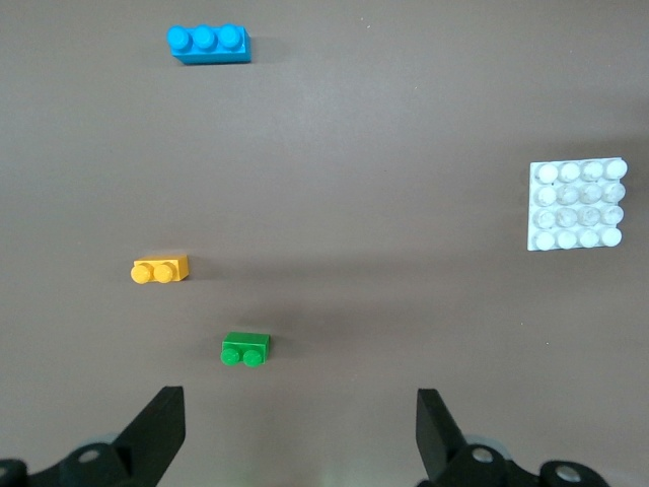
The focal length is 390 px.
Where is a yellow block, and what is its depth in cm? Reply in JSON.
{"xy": [163, 269], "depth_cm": 53.5}
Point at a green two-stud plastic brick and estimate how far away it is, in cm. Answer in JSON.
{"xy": [241, 347], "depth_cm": 56.6}
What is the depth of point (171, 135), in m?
0.547
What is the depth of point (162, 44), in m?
0.524
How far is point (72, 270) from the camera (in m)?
0.583
